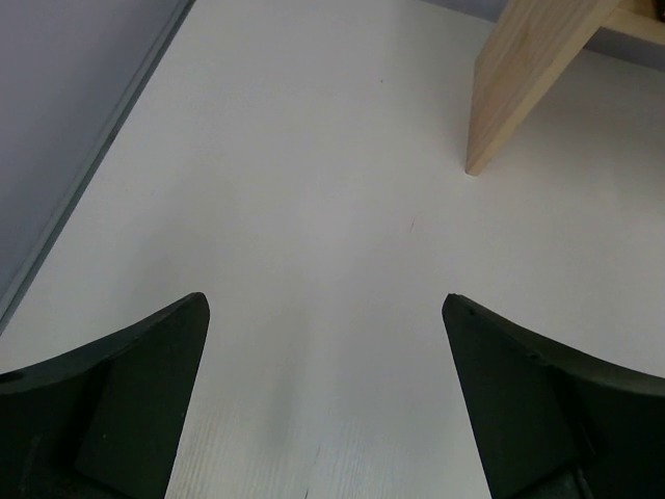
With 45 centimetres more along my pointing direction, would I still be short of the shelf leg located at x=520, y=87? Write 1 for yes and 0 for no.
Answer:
0
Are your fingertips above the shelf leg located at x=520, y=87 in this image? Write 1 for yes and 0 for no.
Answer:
0
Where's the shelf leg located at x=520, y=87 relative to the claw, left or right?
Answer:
Right
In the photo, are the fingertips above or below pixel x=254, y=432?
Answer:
Above
